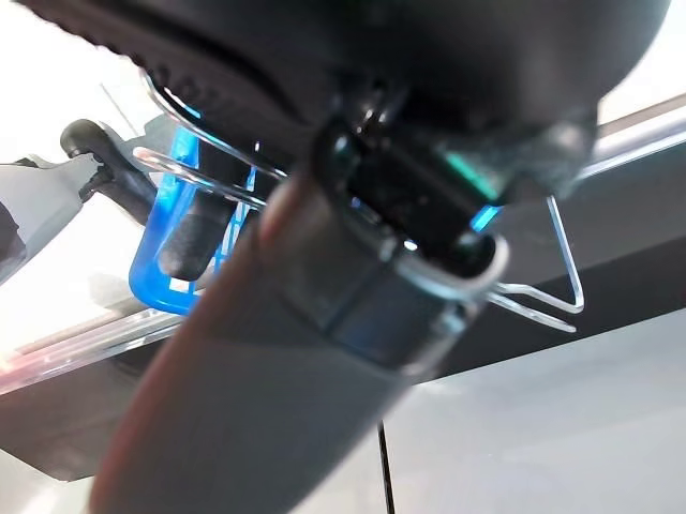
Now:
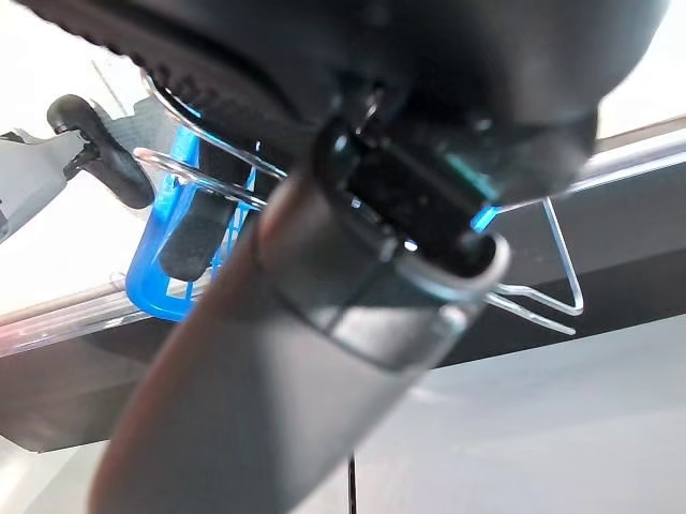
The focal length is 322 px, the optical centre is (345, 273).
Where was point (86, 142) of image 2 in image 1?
[99, 165]
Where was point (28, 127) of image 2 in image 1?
[42, 153]
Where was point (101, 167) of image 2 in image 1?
[115, 188]
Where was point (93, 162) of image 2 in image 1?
[108, 184]
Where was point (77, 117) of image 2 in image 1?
[90, 140]
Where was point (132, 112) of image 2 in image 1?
[143, 132]
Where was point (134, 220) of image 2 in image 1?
hidden
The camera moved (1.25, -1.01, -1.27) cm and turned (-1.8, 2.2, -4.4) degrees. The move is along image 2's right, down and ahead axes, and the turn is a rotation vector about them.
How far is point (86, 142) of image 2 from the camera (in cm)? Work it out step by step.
Same point in image 1: (99, 165)
Lens distortion: small
Corrected for the turn = (99, 165) rotated by (1.8, -2.2, 4.4) degrees = (86, 130)
Disparity in y = 130 - 142 = -12 px
Pixels from centre = 130 - 273 = -143 px
Depth = (focal length * move down - pixels from centre * move ahead) / disparity = (322 * (-1.01) - (-143) * (-1.27)) / (-12) = (-325.22 - 181.61) / (-12) = -506.83 / (-12) = 42.2 cm
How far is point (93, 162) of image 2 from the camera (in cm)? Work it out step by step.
Same point in image 1: (108, 184)
Lens distortion: small
Corrected for the turn = (108, 184) rotated by (1.8, -2.2, 4.4) degrees = (94, 151)
Disparity in y = 151 - 162 = -11 px
Pixels from centre = 151 - 273 = -122 px
Depth = (focal length * move down - pixels from centre * move ahead) / disparity = (322 * (-1.01) - (-122) * (-1.27)) / (-11) = (-325.22 - 154.94) / (-11) = -480.16 / (-11) = 43.7 cm
